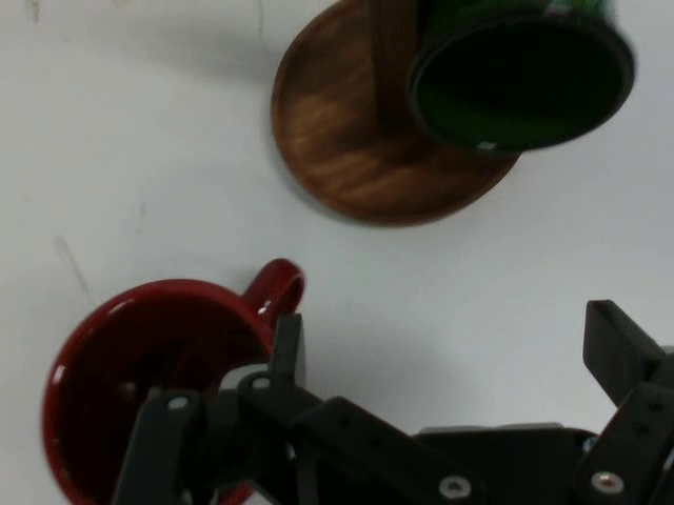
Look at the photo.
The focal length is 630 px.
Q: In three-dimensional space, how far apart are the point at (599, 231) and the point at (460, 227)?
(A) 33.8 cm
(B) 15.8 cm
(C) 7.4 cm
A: C
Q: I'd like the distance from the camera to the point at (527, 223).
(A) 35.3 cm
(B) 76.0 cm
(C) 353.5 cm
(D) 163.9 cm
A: A
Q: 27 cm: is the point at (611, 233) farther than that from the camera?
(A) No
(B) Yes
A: B
